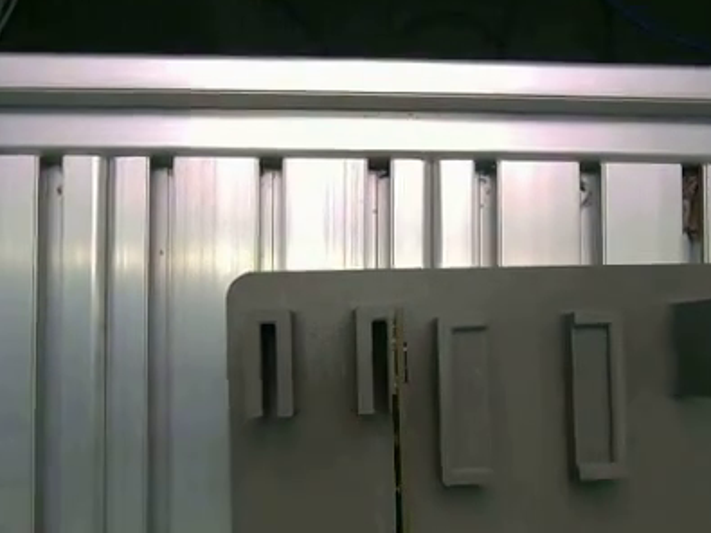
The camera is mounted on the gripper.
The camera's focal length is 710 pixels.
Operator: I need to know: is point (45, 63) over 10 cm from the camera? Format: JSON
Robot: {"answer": true}
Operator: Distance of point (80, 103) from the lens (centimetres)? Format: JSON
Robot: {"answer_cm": 27.4}
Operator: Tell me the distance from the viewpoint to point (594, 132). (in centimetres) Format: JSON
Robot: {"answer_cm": 27.2}
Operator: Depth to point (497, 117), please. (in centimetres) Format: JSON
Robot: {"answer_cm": 27.2}
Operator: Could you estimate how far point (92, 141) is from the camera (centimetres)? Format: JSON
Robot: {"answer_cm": 26.4}
